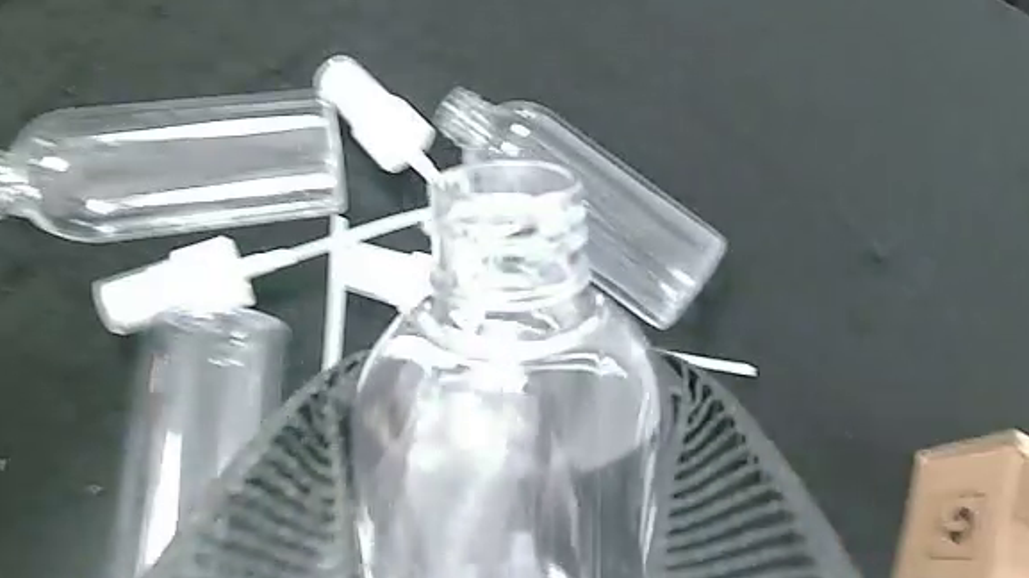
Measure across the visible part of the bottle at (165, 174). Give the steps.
Real size ≈ 4.7 cm
Edges: (159, 103), (170, 233)
Size in the image = √((170 − 159)² + (233 − 103)²) = 130 px
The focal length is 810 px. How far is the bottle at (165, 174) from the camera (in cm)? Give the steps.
Depth = focal length × real size ÷ size in the image = 810 × 4.7 ÷ 130 = 29.3 cm
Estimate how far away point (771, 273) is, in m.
0.32
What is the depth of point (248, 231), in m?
0.28
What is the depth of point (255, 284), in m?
0.27
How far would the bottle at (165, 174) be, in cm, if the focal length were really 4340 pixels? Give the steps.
Depth = focal length × real size ÷ size in the image = 4340 × 4.7 ÷ 130 = 156.9 cm
